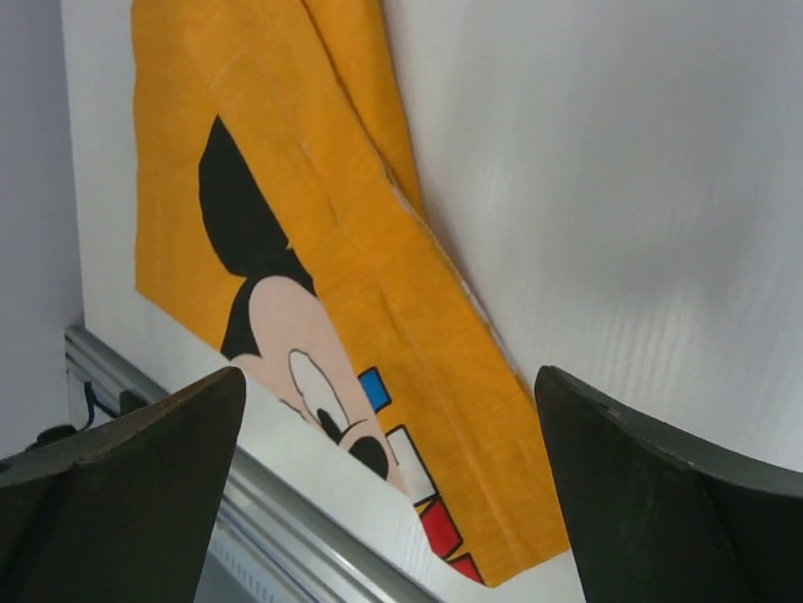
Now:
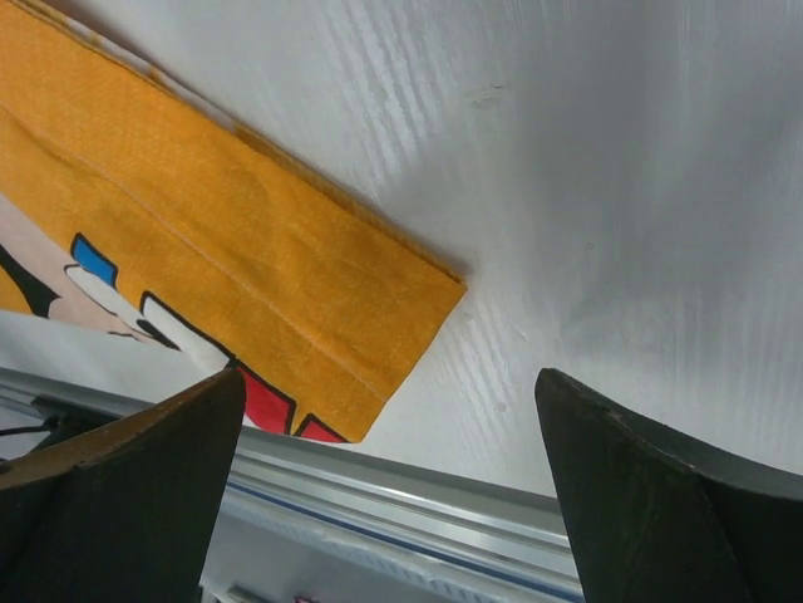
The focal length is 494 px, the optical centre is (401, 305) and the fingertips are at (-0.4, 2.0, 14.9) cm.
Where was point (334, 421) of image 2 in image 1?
[482, 566]
